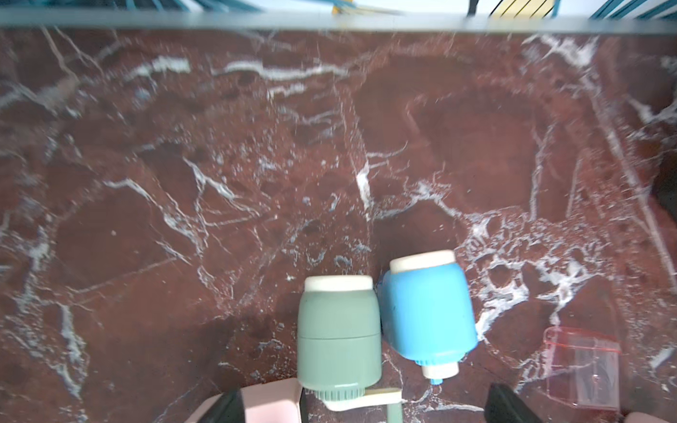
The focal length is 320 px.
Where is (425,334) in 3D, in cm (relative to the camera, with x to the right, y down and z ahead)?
(5.8, 7.6, 20.8)

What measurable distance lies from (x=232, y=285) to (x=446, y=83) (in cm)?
28.4

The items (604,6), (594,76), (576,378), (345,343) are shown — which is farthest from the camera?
(604,6)

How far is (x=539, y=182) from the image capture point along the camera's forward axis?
0.322 metres

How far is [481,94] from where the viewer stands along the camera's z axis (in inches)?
13.31

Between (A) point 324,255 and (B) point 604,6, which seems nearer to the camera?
(A) point 324,255

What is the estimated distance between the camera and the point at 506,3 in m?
0.367

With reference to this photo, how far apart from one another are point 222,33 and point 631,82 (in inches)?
18.16

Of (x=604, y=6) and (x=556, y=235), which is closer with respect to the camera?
(x=556, y=235)

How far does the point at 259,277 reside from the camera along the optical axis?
290 mm

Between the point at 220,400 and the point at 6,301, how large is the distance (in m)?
0.297

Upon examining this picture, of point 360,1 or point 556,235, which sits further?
point 360,1

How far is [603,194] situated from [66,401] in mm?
518

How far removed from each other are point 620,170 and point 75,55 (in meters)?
0.559

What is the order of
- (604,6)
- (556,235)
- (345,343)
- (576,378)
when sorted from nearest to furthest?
(345,343) → (576,378) → (556,235) → (604,6)

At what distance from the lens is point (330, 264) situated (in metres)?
0.295

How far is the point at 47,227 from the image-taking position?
0.952ft

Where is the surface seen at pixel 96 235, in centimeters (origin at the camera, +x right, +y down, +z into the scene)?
(-20.1, 1.9, 29.1)

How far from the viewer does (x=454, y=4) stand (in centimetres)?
36.4

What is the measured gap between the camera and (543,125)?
33.5 cm

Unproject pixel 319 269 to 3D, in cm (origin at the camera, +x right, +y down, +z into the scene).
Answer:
(-1.6, 4.9, 29.3)

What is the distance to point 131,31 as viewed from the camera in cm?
33.0

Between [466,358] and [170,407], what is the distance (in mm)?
250
